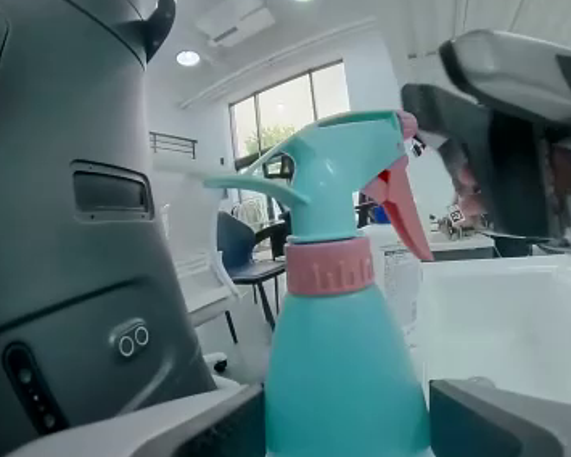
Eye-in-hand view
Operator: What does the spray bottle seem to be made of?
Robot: It seems to be made of plastic.
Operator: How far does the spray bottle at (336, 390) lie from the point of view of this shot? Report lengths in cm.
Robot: 7.4 cm
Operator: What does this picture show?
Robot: A teal spray bottle with a pink collar and trigger is held between gripper jaws in a bright room, with grey and white robot-like equipment, chairs and a tall window around it.
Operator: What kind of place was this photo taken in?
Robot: It was taken indoors, in a bright white room with large windows that looks like a lab or workspace.
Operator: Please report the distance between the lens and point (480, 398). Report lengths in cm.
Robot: 5.4 cm
